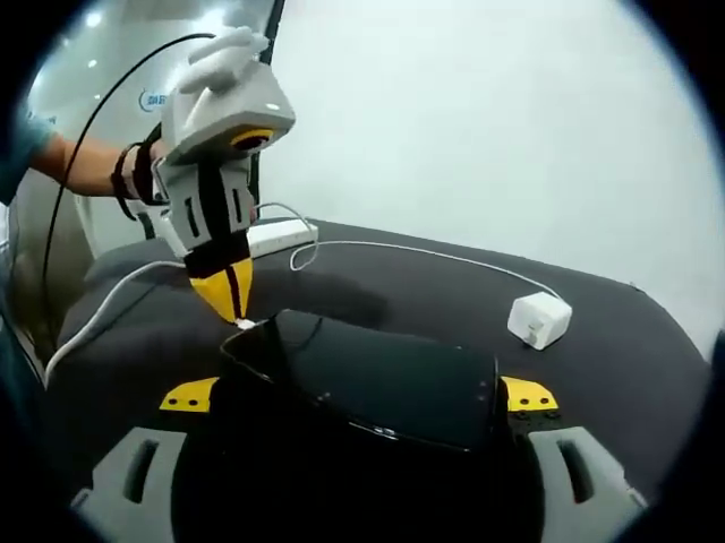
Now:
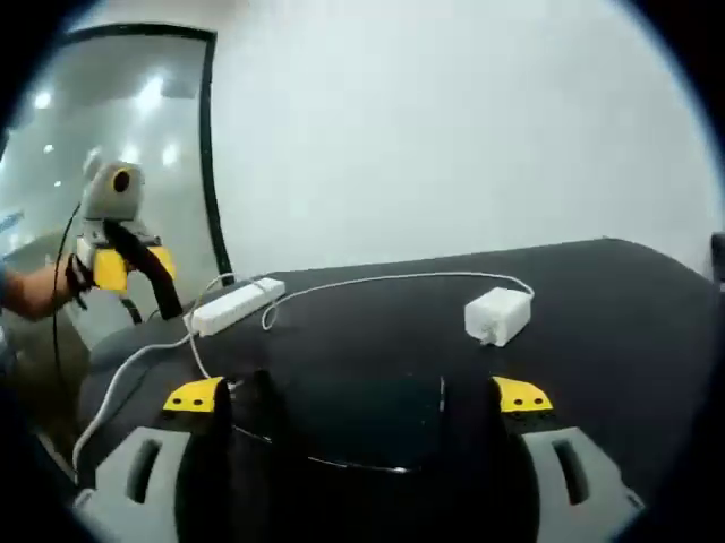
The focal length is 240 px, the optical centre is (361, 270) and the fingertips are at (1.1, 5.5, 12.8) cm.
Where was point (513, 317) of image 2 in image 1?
[558, 324]
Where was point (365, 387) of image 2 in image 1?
[407, 354]
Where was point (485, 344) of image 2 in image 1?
[523, 343]
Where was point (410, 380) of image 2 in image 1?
[457, 354]
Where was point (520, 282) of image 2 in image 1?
[558, 296]
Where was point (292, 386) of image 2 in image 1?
[318, 337]
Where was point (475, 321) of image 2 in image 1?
[520, 317]
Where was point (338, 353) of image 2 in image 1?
[375, 312]
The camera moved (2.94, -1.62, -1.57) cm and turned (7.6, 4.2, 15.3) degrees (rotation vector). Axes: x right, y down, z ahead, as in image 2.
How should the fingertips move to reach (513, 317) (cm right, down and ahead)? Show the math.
Match in image 1: (558, 324)
Lens distortion: too large to triangulate
Estimated depth: about 15.5 cm
Right of the camera: about 11.7 cm
Down from the camera: about 3.6 cm
Offset = (right, down, depth) - fingertips = (11.7, 3.6, 15.5) - (1.1, 5.5, 12.8) = (10.6, -1.9, 2.7) cm
Would the fingertips close on that exact spot? no
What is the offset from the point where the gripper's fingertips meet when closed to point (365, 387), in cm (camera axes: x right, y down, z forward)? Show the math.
Match in image 1: (407, 354)
Lens distortion: small
Corrected for the turn = (407, 354) rotated by (-7.6, -4.2, -15.3) degrees = (417, 376)
Disparity in x = 417 - 365 = 52 px
Pixels from centre = 417 - 361 = 56 px
Depth = (focal length * move right - pixels from centre * move ahead) / disparity = (240 * 2.94 - 56 * (-1.57)) / 52 = (705.6 - (-87.92)) / 52 = 793.52 / 52 = 15.3 cm
Right of the camera: about 0.3 cm
Down from the camera: about 8.1 cm
Offset = (right, down, depth) - fingertips = (0.3, 8.1, 15.3) - (1.1, 5.5, 12.8) = (-0.8, 2.6, 2.5) cm
Would the fingertips close on that exact spot? no
